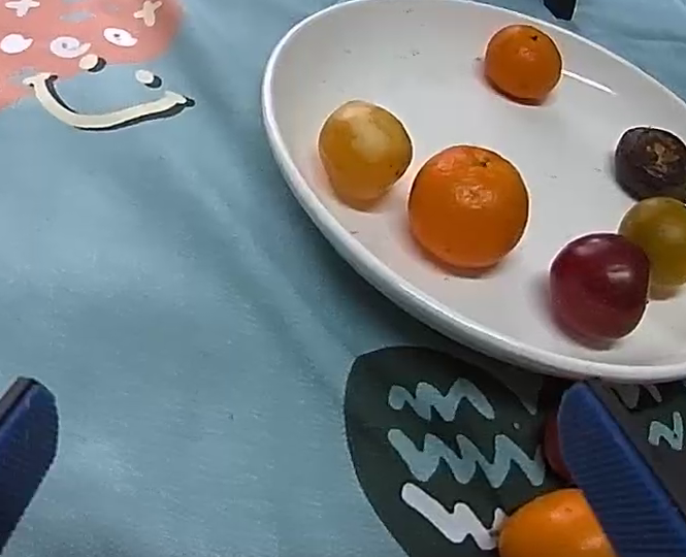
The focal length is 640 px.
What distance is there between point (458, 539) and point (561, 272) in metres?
0.102

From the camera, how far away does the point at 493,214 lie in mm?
223

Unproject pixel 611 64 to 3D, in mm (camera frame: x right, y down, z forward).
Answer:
(167, -127, 349)

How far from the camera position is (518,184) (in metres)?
0.228

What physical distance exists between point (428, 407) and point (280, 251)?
7.9cm

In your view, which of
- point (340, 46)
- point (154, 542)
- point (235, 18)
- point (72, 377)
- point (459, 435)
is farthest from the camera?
point (235, 18)

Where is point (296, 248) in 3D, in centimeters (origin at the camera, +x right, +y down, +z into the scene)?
(-1.8, -1.2, 24.0)

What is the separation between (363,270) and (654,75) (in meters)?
0.342

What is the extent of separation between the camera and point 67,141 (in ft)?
0.812

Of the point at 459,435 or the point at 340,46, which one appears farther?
the point at 340,46

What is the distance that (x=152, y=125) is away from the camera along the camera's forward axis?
26.5cm

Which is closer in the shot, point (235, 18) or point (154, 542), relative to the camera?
point (154, 542)

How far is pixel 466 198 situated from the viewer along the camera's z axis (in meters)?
0.222

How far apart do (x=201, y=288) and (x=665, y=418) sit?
0.184 metres

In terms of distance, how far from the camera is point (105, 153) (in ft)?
0.814

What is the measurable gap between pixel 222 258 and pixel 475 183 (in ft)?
0.312

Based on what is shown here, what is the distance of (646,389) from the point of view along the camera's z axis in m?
0.231

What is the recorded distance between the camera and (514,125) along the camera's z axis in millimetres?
322

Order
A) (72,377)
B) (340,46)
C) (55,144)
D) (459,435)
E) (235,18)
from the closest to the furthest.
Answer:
(72,377), (459,435), (55,144), (340,46), (235,18)

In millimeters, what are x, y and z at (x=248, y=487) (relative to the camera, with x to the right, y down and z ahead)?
(-27, 62, 179)

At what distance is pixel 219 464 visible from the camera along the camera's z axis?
0.181 metres

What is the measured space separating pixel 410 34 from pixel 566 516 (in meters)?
0.272
